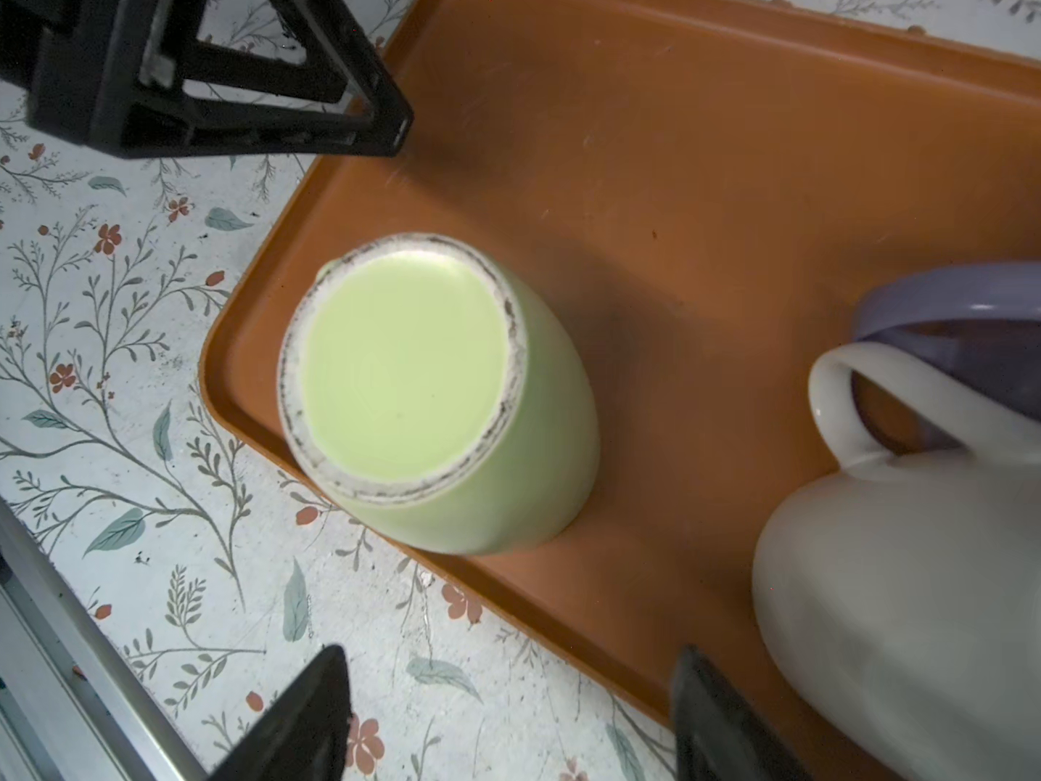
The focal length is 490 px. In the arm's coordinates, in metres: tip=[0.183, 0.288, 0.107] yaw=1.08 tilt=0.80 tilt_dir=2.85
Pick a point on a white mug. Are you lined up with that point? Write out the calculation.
White mug: pixel (993, 590)
Going straight down, the gripper lands at: (554, 620)
Gap right in the image ≈ 0.090 m
Gap up in the image ≈ 0.014 m
Image right, in the arm's axes = (cos(yaw), sin(yaw)) = (cos(1.08), sin(1.08)) = (0.471, 0.882)
Image up, in the arm's axes = (-sin(yaw), cos(yaw)) = (-0.882, 0.471)
Move = gap right × image right + gap up × image up = 0.090 × (0.471, 0.882) + 0.014 × (-0.882, 0.471) = (0.030, 0.086) m
Goal = tip + move = (0.183, 0.288) + (0.030, 0.086) = (0.213, 0.374) m
Distance to move = √(0.030² + 0.086²) = 0.091 m
Lined up (within 0.02 m)? 0.091 ≥ 0.02, so no
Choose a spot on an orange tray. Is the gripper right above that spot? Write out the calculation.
Orange tray: pixel (707, 160)
Going straight down, the gripper lands at: (554, 620)
Gap right in the image ≈ 0.074 m
Gap up in the image ≈ 0.177 m
Image right, in the arm's axes = (cos(yaw), sin(yaw)) = (cos(1.08), sin(1.08)) = (0.471, 0.882)
Image up, in the arm's axes = (-sin(yaw), cos(yaw)) = (-0.882, 0.471)
Move = gap right × image right + gap up × image up = 0.074 × (0.471, 0.882) + 0.177 × (-0.882, 0.471) = (-0.121, 0.149) m
Goal = tip + move = (0.183, 0.288) + (-0.121, 0.149) = (0.062, 0.437) m
Distance to move = √((-0.121)² + 0.149²) = 0.192 m
Lined up (within 0.02 m)? 0.192 ≥ 0.02, so no
